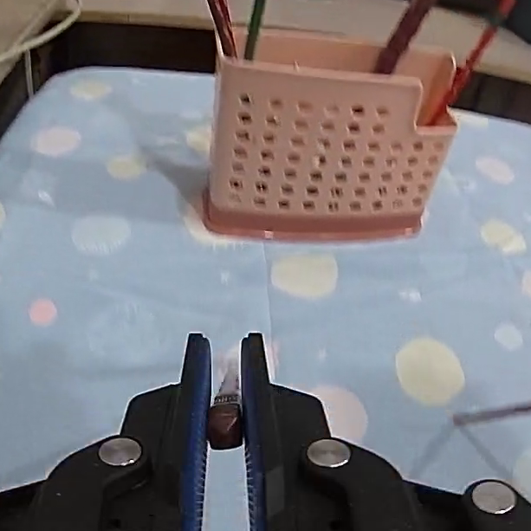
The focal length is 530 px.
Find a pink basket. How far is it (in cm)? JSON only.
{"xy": [321, 150], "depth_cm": 36.7}
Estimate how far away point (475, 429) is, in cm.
30.0
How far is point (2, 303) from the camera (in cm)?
34.4
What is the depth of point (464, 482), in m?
0.271
